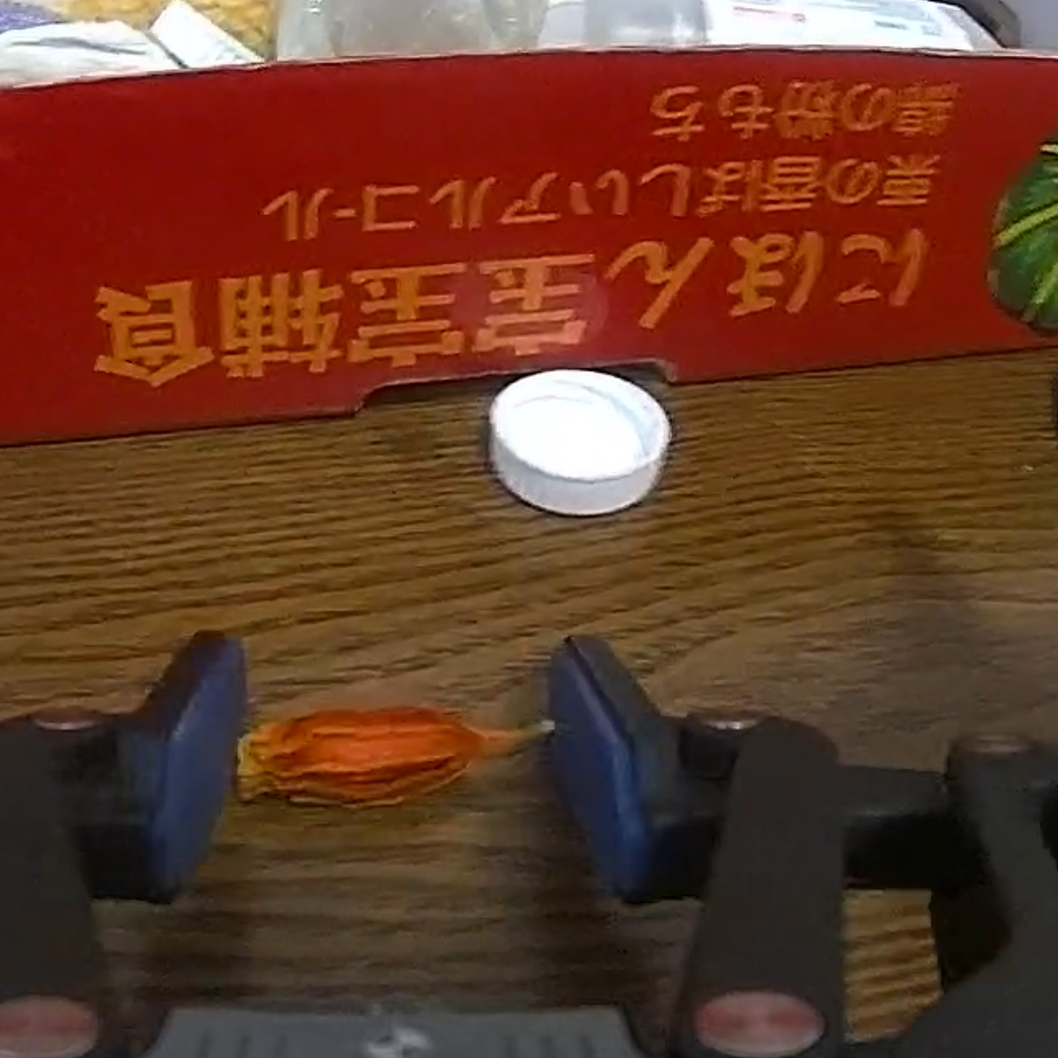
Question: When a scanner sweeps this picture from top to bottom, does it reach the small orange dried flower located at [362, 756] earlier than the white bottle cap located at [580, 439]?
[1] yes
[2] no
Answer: 2

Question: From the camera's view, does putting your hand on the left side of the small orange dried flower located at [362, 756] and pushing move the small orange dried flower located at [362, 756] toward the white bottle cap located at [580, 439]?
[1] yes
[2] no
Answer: 1

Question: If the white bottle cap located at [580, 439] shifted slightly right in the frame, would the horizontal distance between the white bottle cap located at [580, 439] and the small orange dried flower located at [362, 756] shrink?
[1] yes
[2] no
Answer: 2

